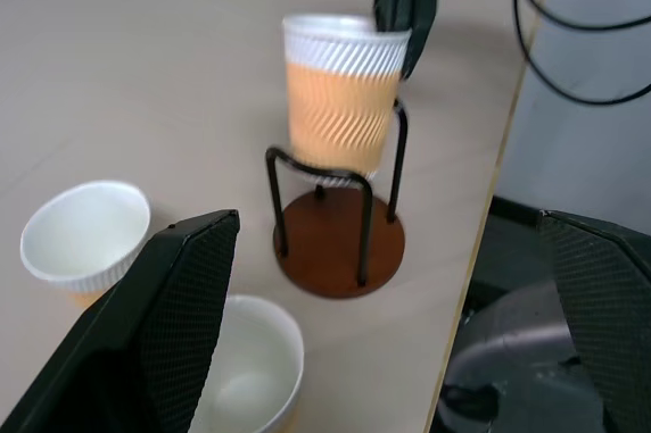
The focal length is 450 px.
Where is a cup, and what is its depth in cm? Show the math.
Position in the image: (84, 236)
Edge pixels: (52, 284), (118, 182)
Apparent size = sqrt((118 - 52)^2 + (284 - 182)^2) = 121 px
True size: about 7.6 cm
Distance from the camera = focal length * true size / apparent size = 450 * 7.6 / 121 = 28.3 cm
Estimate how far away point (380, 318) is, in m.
0.320
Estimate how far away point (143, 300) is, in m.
0.064
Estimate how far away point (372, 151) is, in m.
0.275
